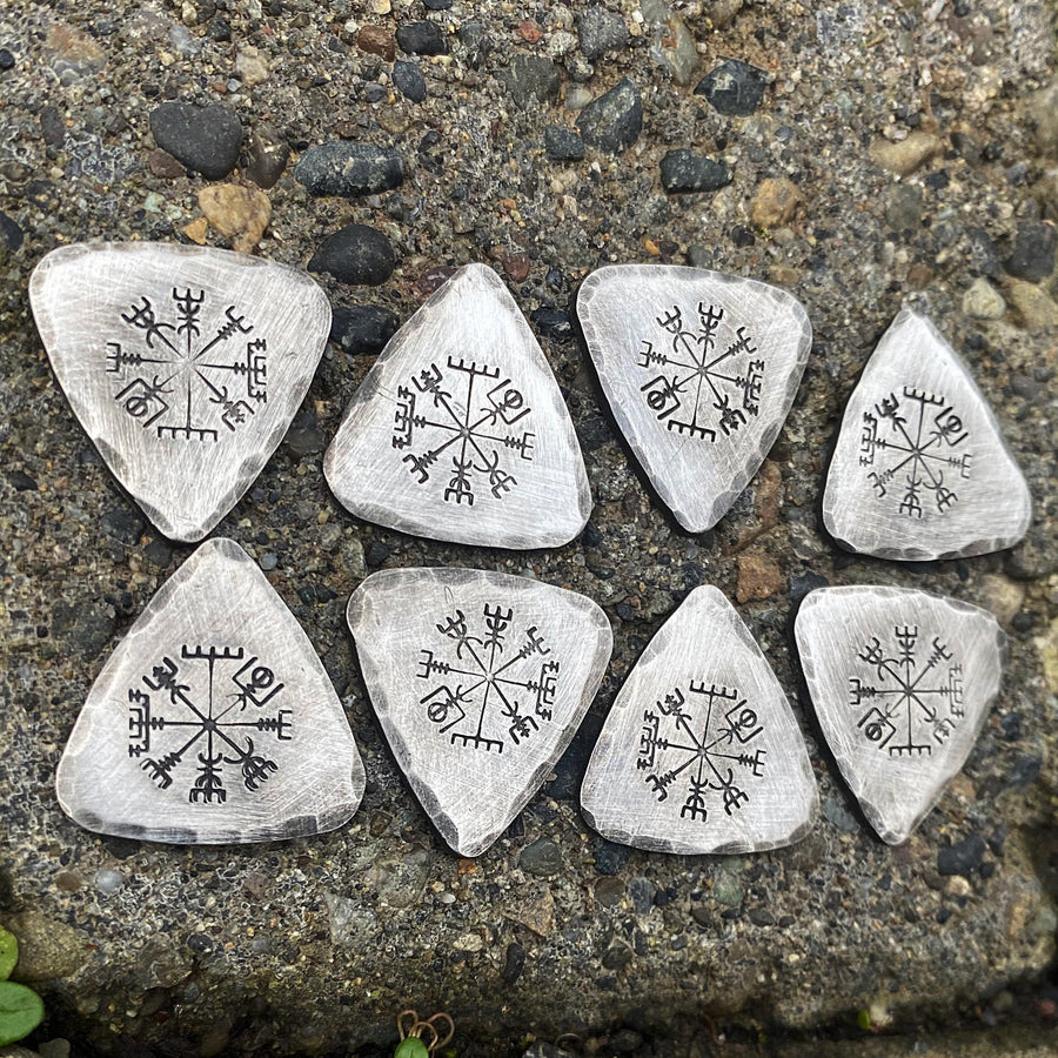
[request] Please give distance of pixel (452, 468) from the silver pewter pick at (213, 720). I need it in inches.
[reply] Roughly 1.4 inches.
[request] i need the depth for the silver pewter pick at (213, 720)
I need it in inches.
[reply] Roughly 5.6 inches.
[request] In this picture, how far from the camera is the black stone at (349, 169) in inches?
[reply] Roughly 5.9 inches.
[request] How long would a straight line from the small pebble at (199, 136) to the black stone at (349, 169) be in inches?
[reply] Roughly 0.6 inches.
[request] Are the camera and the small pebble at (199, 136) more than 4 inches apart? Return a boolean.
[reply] True
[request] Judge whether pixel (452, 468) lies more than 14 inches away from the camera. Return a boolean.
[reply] False
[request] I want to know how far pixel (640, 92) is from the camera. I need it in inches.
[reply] Roughly 6.3 inches.
